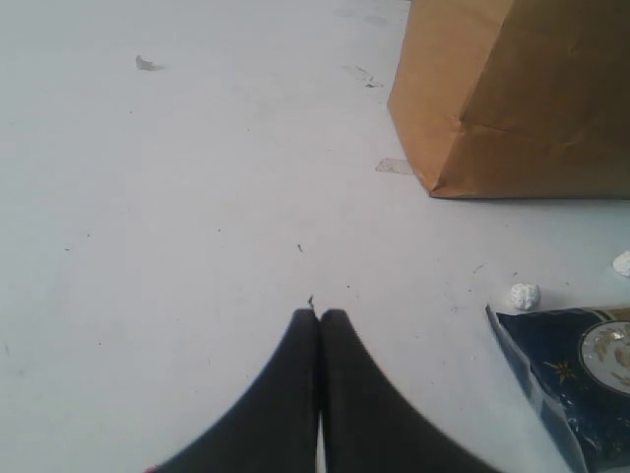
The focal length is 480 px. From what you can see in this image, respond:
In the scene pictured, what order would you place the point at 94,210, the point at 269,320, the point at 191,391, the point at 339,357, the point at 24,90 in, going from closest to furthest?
the point at 339,357 → the point at 191,391 → the point at 269,320 → the point at 94,210 → the point at 24,90

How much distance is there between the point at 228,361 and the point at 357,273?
10.1cm

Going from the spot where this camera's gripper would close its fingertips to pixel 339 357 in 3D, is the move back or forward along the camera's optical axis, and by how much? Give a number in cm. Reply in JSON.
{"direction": "back", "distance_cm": 2.8}

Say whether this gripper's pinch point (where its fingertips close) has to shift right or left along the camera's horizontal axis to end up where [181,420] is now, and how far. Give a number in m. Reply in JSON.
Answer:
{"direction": "left", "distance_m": 0.063}

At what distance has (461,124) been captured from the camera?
0.343m

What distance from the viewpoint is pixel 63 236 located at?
11.86 inches

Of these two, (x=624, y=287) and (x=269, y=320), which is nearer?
(x=269, y=320)

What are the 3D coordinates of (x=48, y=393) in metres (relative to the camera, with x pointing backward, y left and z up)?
(-0.229, 0.124, -0.084)

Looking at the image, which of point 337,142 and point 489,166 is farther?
point 337,142

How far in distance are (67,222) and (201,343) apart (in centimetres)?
12.6

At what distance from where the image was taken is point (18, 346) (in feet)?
0.803

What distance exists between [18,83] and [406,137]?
337 millimetres

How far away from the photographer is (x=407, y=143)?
1.379 feet

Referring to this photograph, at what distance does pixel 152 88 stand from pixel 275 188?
0.173 m

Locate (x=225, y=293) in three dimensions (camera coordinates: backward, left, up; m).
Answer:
(-0.286, 0.052, -0.046)

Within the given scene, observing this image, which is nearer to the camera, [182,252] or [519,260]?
[182,252]

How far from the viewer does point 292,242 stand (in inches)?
12.77

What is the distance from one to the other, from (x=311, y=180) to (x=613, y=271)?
0.228m

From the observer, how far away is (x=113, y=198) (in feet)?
1.090

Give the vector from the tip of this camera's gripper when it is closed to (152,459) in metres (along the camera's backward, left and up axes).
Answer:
(-0.094, 0.072, -0.075)

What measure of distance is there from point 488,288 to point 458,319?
3.9 cm

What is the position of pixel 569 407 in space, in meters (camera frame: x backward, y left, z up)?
(-0.239, -0.125, -0.094)

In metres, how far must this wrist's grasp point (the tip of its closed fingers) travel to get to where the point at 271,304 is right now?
0.168

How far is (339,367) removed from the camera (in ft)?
0.288

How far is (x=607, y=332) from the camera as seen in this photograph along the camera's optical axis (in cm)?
28.0

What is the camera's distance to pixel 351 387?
0.081 m

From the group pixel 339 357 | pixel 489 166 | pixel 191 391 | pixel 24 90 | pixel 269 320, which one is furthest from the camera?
pixel 24 90
